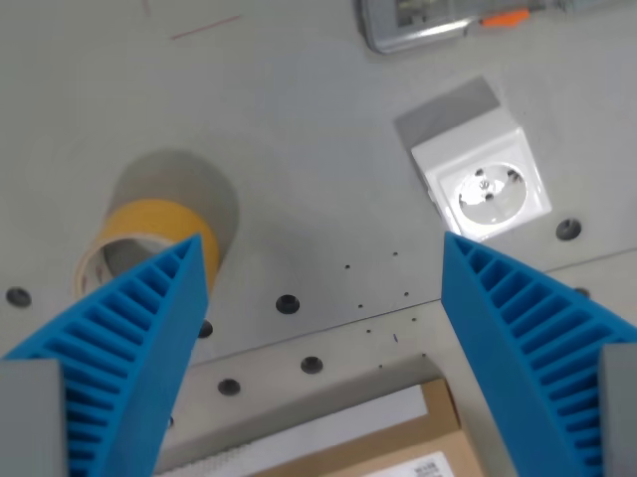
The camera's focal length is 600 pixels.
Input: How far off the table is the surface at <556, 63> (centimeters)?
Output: 0.0 centimetres.
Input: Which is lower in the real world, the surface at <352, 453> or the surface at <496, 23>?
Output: The surface at <496, 23>.
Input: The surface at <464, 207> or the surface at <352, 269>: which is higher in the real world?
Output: The surface at <464, 207>.
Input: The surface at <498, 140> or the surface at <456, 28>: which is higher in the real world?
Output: The surface at <498, 140>.
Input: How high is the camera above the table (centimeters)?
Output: 38.5 centimetres.
